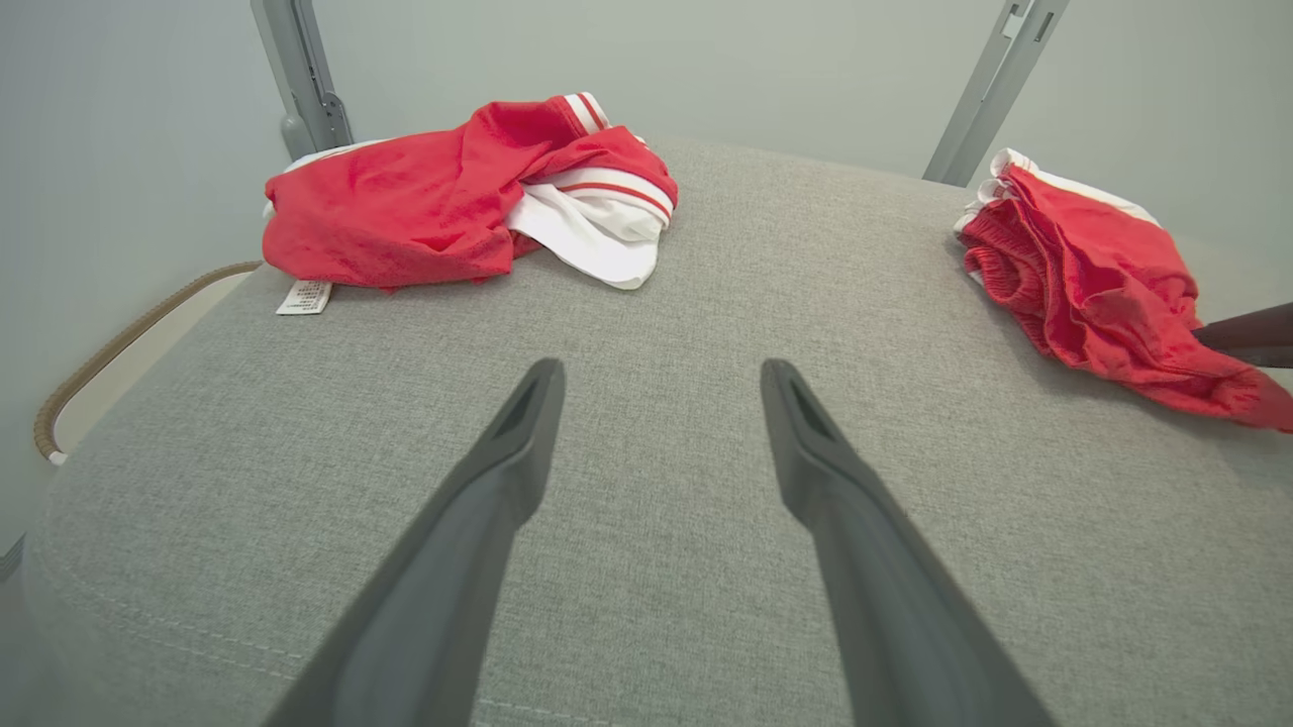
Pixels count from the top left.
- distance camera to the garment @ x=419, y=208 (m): 0.286
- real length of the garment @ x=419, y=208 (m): 0.240
